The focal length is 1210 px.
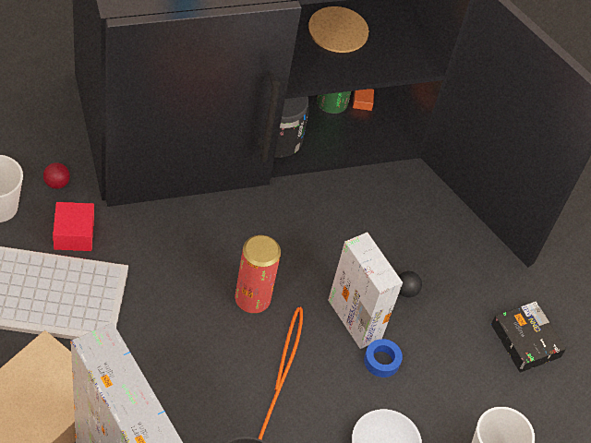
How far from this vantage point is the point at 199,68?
1.643 m

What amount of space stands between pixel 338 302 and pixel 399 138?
13.87 inches

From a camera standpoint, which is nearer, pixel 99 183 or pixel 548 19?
pixel 99 183

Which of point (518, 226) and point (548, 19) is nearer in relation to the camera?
point (518, 226)

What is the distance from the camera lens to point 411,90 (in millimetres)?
1965

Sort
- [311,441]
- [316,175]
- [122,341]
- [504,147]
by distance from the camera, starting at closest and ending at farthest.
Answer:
[122,341]
[311,441]
[504,147]
[316,175]

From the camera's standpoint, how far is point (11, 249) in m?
1.770

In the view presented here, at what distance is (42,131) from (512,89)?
29.05 inches

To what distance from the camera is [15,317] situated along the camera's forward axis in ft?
5.599

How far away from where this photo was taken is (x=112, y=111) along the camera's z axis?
166.8 centimetres

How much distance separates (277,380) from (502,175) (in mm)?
463

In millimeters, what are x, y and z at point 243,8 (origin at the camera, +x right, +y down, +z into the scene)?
(-68, -278, 1580)

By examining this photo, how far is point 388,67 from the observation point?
1816 mm

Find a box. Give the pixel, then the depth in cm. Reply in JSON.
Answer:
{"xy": [528, 336], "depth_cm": 178.0}

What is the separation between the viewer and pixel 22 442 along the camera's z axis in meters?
1.550

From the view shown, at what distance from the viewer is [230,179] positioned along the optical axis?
1.873 metres

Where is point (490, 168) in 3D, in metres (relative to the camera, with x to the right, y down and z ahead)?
(0.297, -0.081, 1.842)

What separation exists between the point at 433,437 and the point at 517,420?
0.137 meters
